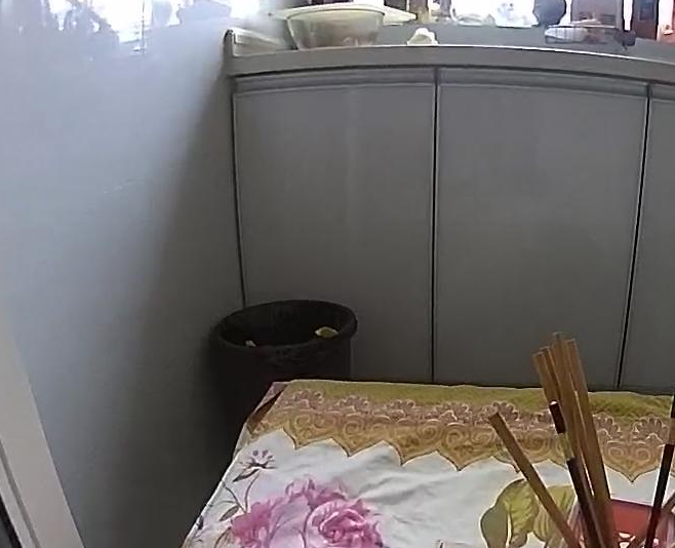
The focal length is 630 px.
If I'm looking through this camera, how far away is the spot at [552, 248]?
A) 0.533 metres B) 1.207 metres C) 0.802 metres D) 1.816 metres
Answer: B) 1.207 metres
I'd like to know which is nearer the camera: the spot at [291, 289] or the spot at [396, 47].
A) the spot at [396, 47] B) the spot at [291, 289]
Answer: A) the spot at [396, 47]
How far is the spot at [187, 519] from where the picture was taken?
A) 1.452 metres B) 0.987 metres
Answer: B) 0.987 metres
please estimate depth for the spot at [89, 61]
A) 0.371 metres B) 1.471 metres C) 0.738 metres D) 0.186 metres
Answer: C) 0.738 metres
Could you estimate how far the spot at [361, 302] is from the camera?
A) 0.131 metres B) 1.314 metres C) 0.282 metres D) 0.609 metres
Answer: B) 1.314 metres
